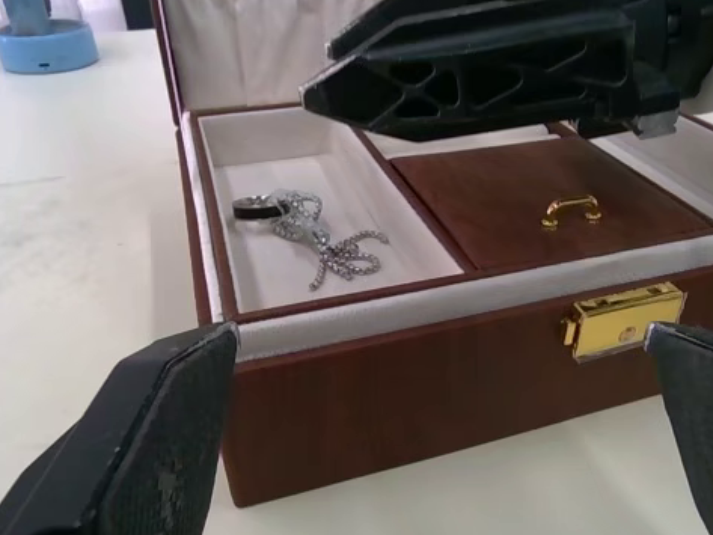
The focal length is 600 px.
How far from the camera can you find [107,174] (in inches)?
14.25

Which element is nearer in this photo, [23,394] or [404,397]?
[404,397]

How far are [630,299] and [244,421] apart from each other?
108mm

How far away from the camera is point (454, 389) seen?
0.161 metres

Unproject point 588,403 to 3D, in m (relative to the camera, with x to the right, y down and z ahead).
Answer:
(0.074, 0.043, 0.182)

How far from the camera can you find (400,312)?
5.79 inches

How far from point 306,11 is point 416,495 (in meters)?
0.223

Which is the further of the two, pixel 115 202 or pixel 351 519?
pixel 115 202

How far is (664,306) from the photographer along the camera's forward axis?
158 mm

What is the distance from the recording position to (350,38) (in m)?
0.167

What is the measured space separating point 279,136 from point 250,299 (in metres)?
0.109

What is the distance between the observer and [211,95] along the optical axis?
285mm

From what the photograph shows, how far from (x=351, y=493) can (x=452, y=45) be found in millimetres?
121

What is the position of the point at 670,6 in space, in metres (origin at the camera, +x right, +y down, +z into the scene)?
(0.076, -0.063, 0.138)

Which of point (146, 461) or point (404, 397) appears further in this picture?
point (404, 397)

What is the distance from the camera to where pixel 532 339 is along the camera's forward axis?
6.26 inches

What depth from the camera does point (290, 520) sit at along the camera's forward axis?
0.161 meters

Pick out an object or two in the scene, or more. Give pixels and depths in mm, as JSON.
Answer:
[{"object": "gold clasp", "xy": [623, 321], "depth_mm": 156}, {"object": "tray", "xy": [552, 201], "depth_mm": 184}]
